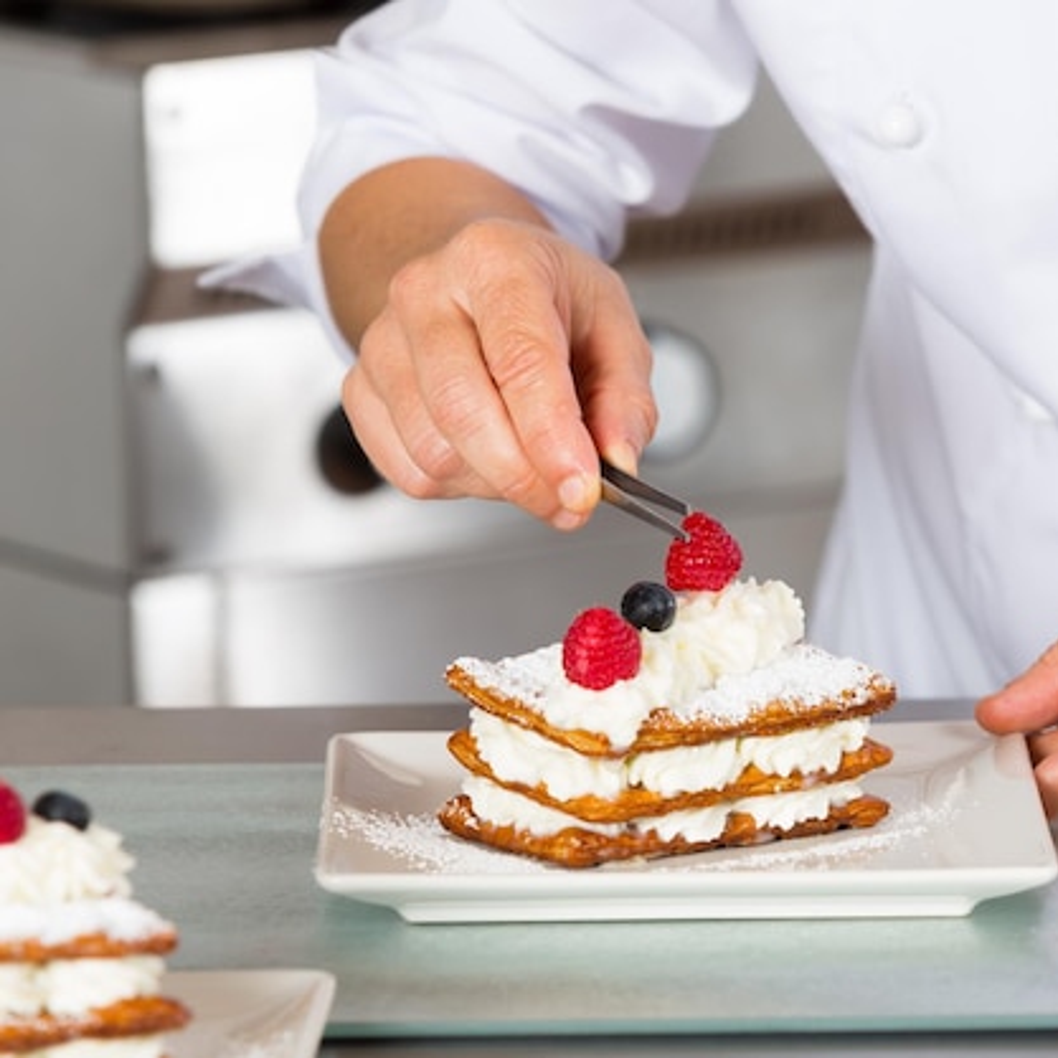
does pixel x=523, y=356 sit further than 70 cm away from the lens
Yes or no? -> Yes.
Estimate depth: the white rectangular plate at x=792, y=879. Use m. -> 1.123 m.
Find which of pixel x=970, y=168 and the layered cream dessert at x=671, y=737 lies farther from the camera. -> Pixel x=970, y=168.
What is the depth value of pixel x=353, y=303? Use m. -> 1.520 m.
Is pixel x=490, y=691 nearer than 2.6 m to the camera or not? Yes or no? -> Yes.
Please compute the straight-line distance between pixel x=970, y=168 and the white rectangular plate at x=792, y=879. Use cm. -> 37.9 cm.
